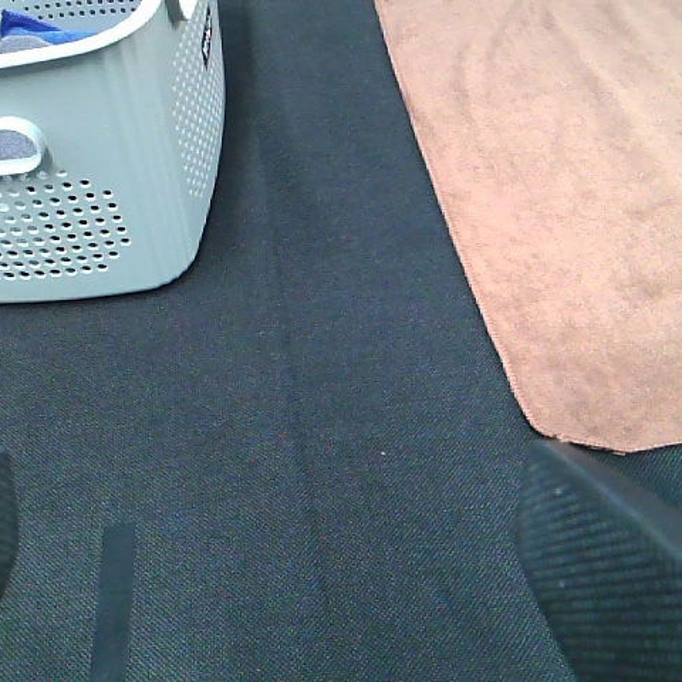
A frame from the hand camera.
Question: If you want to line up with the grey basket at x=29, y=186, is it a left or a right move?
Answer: left

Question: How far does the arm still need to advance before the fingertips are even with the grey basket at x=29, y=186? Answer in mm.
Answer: 296

